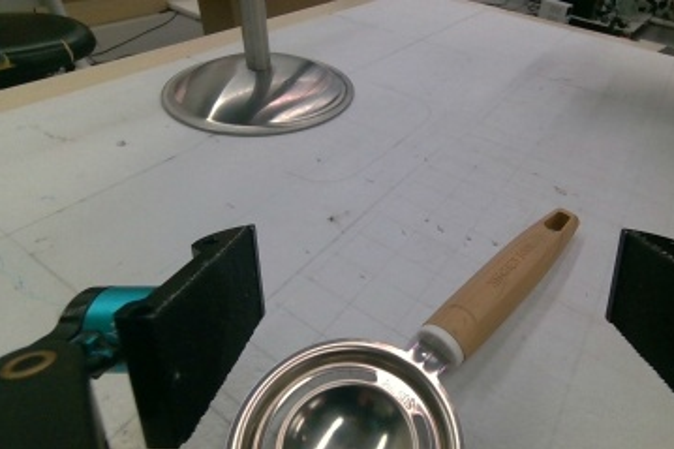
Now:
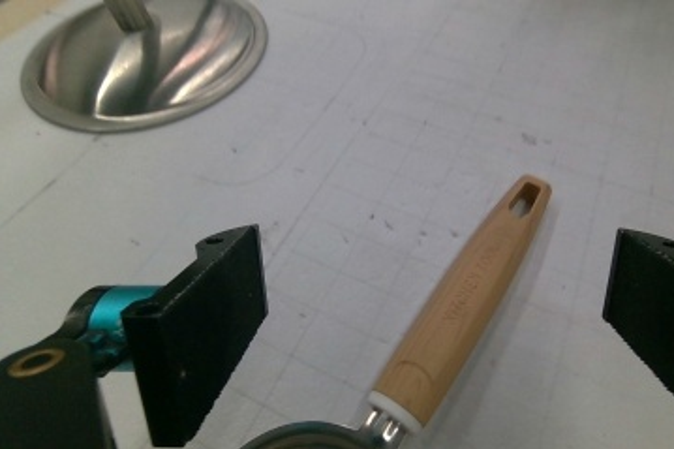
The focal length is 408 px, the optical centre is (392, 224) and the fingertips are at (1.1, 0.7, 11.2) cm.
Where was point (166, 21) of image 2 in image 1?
[277, 70]
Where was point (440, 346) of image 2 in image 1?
[484, 299]
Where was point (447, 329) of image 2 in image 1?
[490, 290]
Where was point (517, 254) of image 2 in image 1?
[549, 256]
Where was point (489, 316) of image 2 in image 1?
[523, 294]
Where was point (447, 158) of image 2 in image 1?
[492, 193]
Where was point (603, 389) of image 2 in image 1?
[621, 374]
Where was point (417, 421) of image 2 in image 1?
[461, 350]
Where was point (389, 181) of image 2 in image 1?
[443, 200]
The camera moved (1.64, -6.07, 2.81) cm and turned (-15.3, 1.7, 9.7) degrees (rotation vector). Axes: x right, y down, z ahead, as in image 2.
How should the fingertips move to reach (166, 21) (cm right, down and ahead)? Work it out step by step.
Match in image 1: (277, 70)
Lens distortion: small
Corrected for the turn = (277, 70) rotated by (15.3, -1.7, -9.7) degrees = (207, -46)
Parallax in y = -46 − 21 = -67 px
Pixels from centre = -46 − 224 = -270 px
Depth = (focal length × move down − pixels from centre × move ahead) ÷ parallax = (408 × (-6.07) − (-270) × 2.81) ÷ (-67) = (-2476.56 − (-758.7)) ÷ (-67) = -1717.86 ÷ (-67) = 25.6 cm
Right of the camera ≈ -14.3 cm
Down from the camera ≈ -12.8 cm
Offset = (right, down, depth) − fingertips = (-14.3, -12.8, 25.6) − (1.1, 0.7, 11.2) = (-15.4, -13.5, 14.4) cm
Between the fingers? no
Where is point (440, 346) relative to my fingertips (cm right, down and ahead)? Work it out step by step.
Match in image 1: (484, 299)
Lens distortion: small
Corrected for the turn = (484, 299) rotated by (15.3, -1.7, -9.7) degrees = (473, 174)
Parallax in y = 174 − 346 = -172 px
Pixels from centre = 174 − 224 = -50 px
Depth = (focal length × move down − pixels from centre × move ahead) ÷ parallax = (408 × (-6.07) − (-50) × 2.81) ÷ (-172) = (-2476.56 − (-140.5)) ÷ (-172) = -2336.06 ÷ (-172) = 13.6 cm
Right of the camera = (x − centre x) × depth ÷ focal length = (440 − 392) × 13.6 ÷ 408 = 1.6 cm
Down from the camera = (y − centre y) × depth ÷ focal length = (346 − 224) × 13.6 ÷ 408 = 4.1 cm
Offset = (right, down, depth) − fingertips = (1.6, 4.1, 13.6) − (1.1, 0.7, 11.2) = (0.5, 3.4, 2.4) cm
Between the fingers? no
